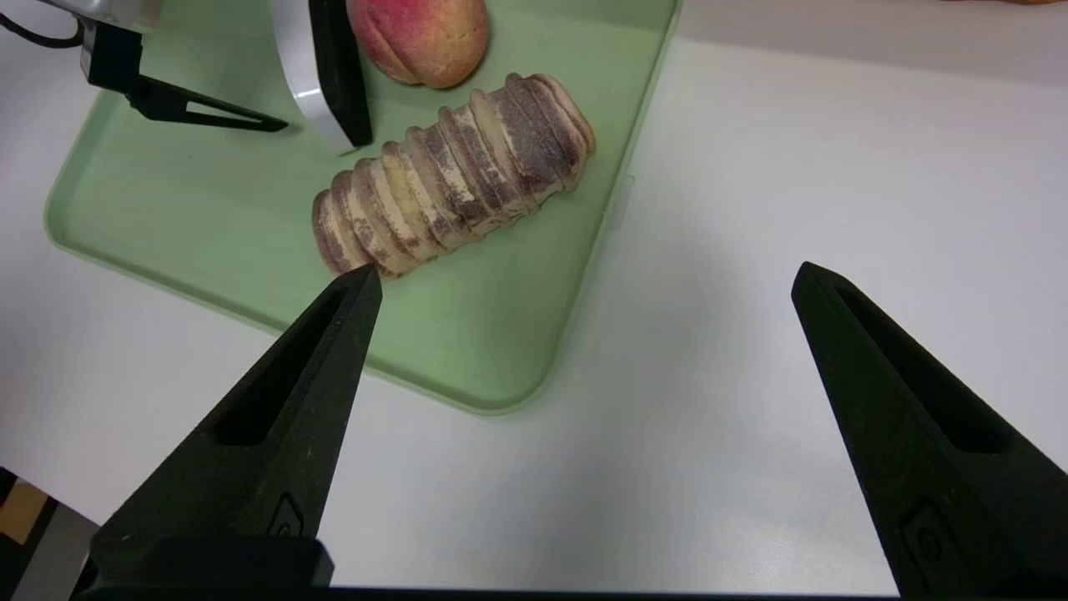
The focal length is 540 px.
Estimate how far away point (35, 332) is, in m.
0.362
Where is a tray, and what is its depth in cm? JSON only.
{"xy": [179, 201], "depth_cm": 35.3}
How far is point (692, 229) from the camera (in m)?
0.268
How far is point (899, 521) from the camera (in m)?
0.077
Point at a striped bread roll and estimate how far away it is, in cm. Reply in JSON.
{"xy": [472, 172], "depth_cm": 25.8}
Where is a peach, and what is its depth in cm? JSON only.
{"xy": [420, 36], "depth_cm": 27.0}
